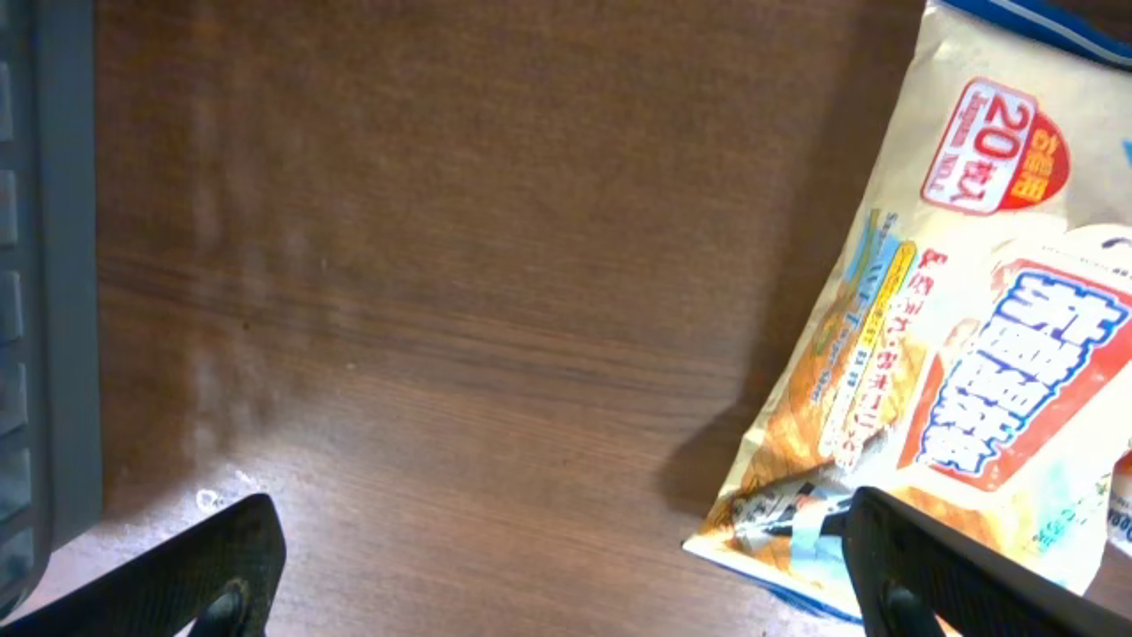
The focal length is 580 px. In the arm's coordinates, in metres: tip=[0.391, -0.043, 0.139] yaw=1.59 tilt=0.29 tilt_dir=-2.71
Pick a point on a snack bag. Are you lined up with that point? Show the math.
Snack bag: pixel (948, 400)
Spot straight below the gripper: (608, 336)
Offset right in the picture ≈ 0.118 m
Offset up in the picture ≈ -0.010 m
Picture right, in the arm's axes = (cos(yaw), sin(yaw)) = (cos(1.59), sin(1.59)) = (-0.019, 1.000)
Picture up, in the arm's axes = (-sin(yaw), cos(yaw)) = (-1.000, -0.019)
Move = offset right × picture right + offset up × picture up = 0.118 × (-0.019, 1.000) + (-0.010) × (-1.000, -0.019) = (0.008, 0.118) m
Target = tip + move = (0.391, -0.043) + (0.008, 0.118) = (0.399, 0.075) m
Distance to move = √(0.008² + 0.118²) = 0.118 m
Lined up (within 0.02 m)? 0.118 ≥ 0.02, so no
